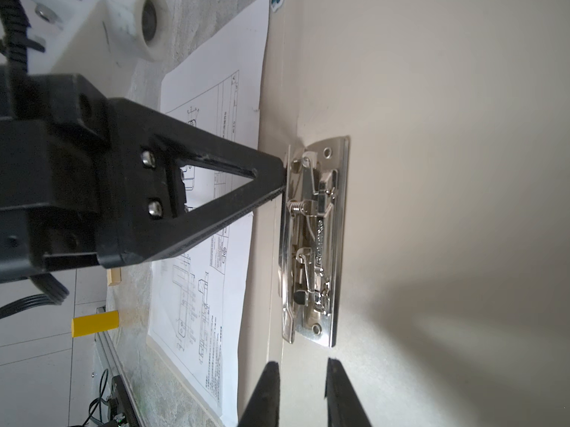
The metal clip at (317, 242) and the folder at (500, 183): which one is closer to the gripper's fingertips? the metal clip
If the robot picked up the metal clip at (317, 242), which horizontal direction would it need to carry it to reach the sheets at (197, 320)? left
For moving the metal clip at (317, 242) to the sheets at (197, 320), state the direction in the image: up or down. down
If the robot picked up the metal clip at (317, 242) and set it down at the sheets at (197, 320), would the object move farther from the camera or closer to the camera? farther
